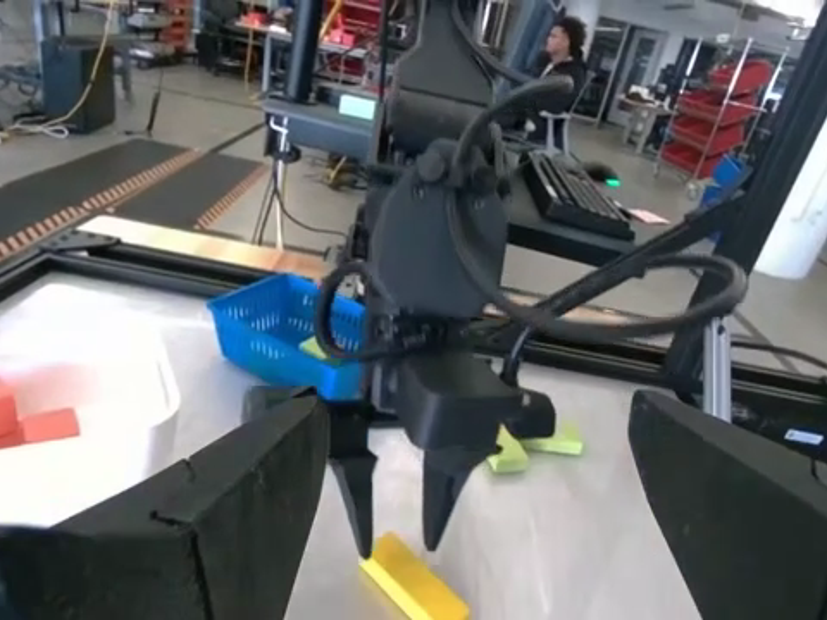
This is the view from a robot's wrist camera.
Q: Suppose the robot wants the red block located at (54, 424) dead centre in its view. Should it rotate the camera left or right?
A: Left.
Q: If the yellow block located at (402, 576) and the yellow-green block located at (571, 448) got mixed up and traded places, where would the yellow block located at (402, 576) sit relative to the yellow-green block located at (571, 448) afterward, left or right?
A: Right.
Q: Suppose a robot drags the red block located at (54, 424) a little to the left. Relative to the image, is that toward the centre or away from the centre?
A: Away from the centre.
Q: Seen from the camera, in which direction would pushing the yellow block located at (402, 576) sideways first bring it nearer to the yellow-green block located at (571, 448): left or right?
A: Right.
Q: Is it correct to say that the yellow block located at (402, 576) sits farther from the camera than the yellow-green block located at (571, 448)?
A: No.
